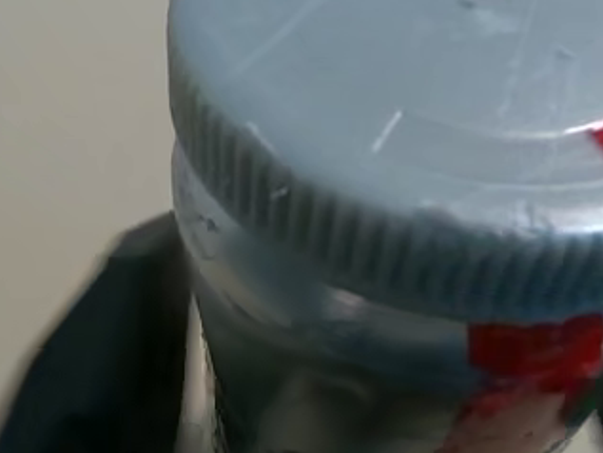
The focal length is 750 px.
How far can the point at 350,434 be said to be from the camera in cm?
8.1

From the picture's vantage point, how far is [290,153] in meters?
0.062

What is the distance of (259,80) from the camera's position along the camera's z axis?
6.5cm

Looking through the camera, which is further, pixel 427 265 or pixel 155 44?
pixel 155 44

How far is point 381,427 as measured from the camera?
0.079m

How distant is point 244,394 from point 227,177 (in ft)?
0.094

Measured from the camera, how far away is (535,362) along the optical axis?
71mm

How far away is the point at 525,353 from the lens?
0.070 metres

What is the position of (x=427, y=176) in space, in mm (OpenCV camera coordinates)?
(10, -4, 61)

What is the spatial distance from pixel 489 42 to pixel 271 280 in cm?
3.0

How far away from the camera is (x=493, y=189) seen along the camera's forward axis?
61mm

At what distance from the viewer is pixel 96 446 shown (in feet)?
0.260

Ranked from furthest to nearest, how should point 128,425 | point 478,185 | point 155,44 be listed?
1. point 155,44
2. point 128,425
3. point 478,185

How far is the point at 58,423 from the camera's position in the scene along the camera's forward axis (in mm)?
79

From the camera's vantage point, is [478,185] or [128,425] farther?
[128,425]

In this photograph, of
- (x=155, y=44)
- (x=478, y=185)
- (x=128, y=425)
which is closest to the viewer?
(x=478, y=185)

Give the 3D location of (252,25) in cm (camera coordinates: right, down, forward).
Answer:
(-0.5, -1.8, 6.9)

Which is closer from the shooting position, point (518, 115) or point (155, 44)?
point (518, 115)

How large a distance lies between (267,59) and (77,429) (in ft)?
0.145

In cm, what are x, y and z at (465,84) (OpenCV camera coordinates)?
(1.4, -1.3, 6.6)

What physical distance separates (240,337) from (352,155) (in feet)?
0.083

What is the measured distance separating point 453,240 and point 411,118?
0.011 m

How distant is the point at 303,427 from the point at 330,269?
0.025 m
